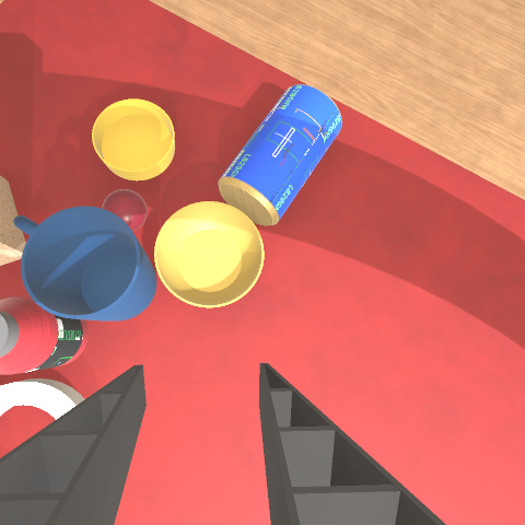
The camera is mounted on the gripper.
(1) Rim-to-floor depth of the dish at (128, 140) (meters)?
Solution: 0.021 m
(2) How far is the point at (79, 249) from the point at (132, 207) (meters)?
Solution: 0.058 m
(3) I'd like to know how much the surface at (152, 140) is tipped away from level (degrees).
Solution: 0°
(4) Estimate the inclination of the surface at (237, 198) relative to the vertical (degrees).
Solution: 0°
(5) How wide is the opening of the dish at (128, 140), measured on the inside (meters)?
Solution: 0.074 m
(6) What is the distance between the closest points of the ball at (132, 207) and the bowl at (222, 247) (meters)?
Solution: 0.024 m
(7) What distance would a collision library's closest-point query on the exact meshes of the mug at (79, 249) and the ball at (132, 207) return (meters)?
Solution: 0.009 m
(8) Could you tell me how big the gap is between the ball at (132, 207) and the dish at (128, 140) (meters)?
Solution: 0.018 m
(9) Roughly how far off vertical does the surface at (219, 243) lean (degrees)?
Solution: 90°
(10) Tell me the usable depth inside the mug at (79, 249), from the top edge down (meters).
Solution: 0.096 m
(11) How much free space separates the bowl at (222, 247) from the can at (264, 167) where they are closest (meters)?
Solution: 0.008 m
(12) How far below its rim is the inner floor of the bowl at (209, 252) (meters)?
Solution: 0.030 m
